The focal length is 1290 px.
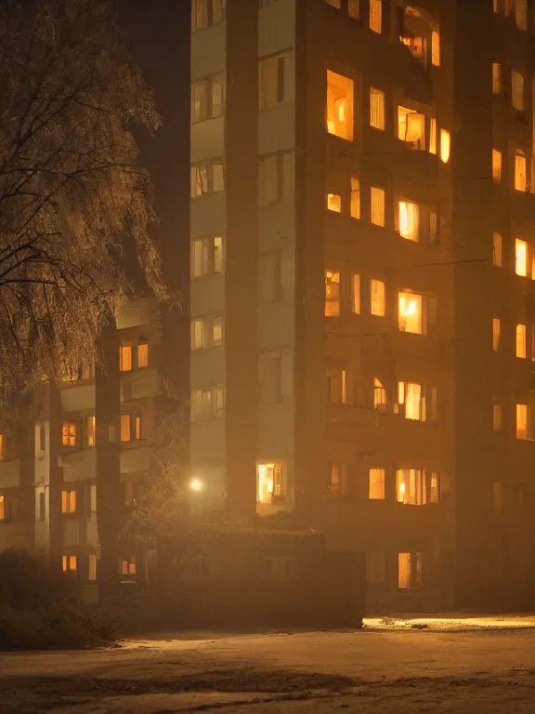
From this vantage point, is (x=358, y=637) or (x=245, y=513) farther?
(x=245, y=513)

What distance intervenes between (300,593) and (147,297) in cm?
1533

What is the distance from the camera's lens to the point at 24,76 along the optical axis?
71.9 feet

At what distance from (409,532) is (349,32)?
63.0 ft

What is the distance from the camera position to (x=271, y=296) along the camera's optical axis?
154 ft

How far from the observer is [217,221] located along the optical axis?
47125 mm

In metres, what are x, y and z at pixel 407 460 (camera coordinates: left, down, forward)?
(-5.47, 4.05, 50.28)

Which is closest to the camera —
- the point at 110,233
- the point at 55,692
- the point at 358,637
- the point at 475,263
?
the point at 55,692

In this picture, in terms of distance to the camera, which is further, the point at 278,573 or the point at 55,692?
the point at 278,573

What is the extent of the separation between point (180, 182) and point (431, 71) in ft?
39.6

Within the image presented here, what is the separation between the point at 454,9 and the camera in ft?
176

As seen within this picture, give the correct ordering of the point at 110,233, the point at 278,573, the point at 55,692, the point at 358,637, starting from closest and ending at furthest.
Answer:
1. the point at 55,692
2. the point at 110,233
3. the point at 358,637
4. the point at 278,573

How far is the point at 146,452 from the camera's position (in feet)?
169

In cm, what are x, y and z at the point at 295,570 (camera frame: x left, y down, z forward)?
(-94, 704, 4244)

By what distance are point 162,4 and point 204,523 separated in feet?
65.9

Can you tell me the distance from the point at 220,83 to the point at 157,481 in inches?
584

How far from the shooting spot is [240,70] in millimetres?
46750

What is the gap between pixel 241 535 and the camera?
42375mm

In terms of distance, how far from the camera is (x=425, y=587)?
50.5 meters

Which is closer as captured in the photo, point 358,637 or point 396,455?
point 358,637

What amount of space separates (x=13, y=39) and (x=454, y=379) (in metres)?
33.6

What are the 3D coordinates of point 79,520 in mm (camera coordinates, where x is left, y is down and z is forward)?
(8631, 7480, 58969)

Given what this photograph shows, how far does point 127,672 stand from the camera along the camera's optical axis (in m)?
16.2
